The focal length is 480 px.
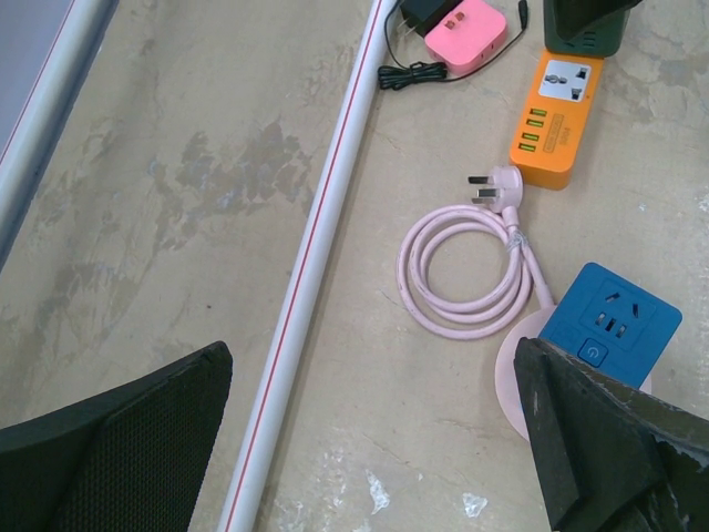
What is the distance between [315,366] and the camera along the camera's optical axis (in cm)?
39.4

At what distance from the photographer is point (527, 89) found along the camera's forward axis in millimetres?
400

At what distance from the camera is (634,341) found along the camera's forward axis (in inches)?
9.56

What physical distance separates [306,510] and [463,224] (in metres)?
0.253

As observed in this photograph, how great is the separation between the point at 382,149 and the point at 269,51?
0.595 feet

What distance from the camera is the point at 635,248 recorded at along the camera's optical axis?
1.104 ft

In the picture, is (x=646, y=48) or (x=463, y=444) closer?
(x=463, y=444)

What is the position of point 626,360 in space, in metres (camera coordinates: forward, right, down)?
(0.242, 0.147, 0.051)

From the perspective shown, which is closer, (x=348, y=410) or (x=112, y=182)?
(x=348, y=410)

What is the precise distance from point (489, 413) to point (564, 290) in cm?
10.8

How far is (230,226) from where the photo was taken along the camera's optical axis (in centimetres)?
46.1

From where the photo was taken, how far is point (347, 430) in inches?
14.60

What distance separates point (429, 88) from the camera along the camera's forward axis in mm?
432

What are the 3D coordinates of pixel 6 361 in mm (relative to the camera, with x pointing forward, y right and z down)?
(503, -340, 94)

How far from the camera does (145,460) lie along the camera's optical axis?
0.324 ft

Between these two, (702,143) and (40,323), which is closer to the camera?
(702,143)

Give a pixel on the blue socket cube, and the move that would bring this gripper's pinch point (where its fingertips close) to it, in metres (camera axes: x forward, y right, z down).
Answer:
(609,324), offset (0.105, 0.135, 0.007)

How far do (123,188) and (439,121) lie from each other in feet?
1.089
